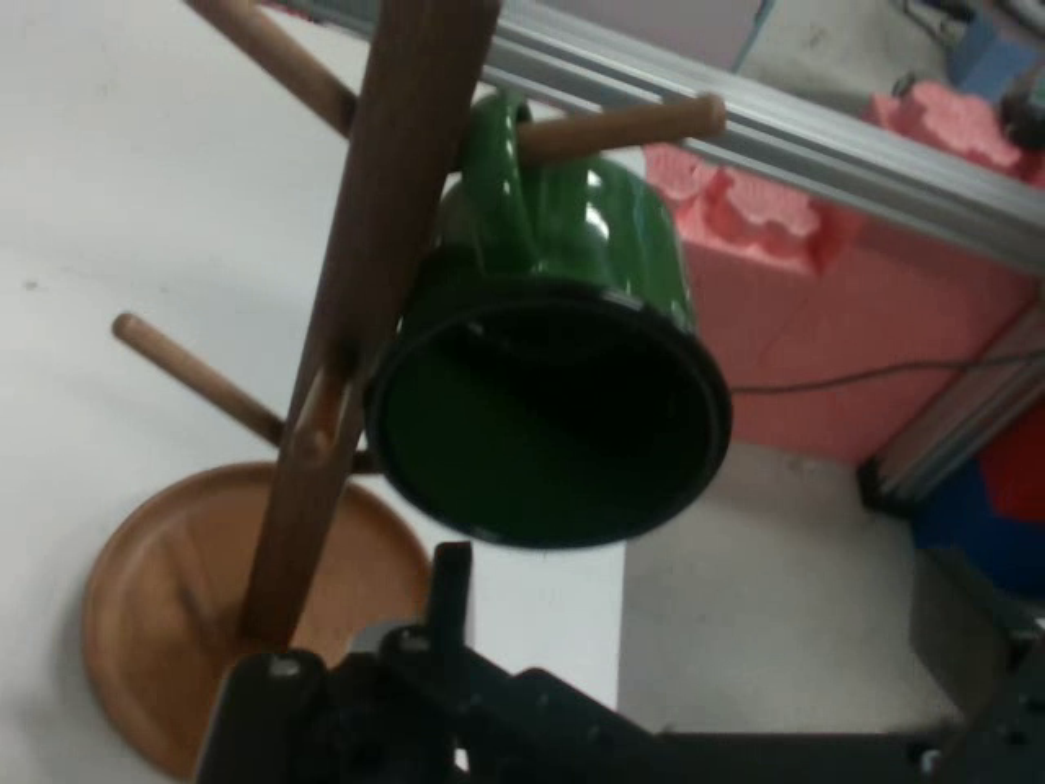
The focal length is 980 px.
To fit around the green mug @ (549, 412), the fingers should spread 82 mm.
The green mug @ (549, 412) is at a depth of 311 mm.
